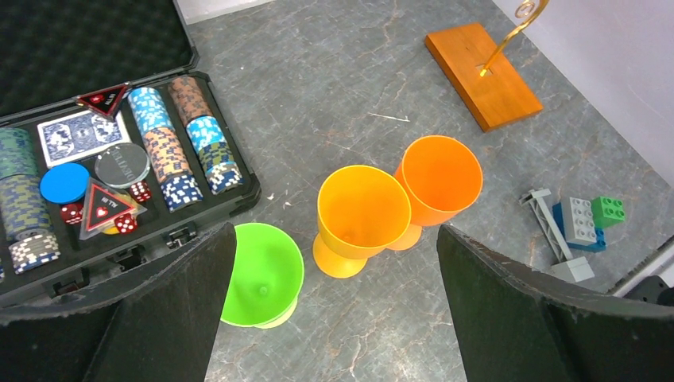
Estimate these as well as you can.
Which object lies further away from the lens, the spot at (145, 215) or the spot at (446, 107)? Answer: the spot at (446, 107)
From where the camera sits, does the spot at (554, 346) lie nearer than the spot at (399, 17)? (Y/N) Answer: Y
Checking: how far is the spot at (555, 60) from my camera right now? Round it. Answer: 67 cm
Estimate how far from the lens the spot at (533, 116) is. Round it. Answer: 60 cm
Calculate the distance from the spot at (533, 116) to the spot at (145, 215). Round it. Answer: 62 cm
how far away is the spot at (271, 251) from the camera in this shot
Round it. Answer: 32 cm
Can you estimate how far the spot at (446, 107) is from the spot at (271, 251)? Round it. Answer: 41 cm
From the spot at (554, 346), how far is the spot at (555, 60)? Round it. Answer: 76 cm
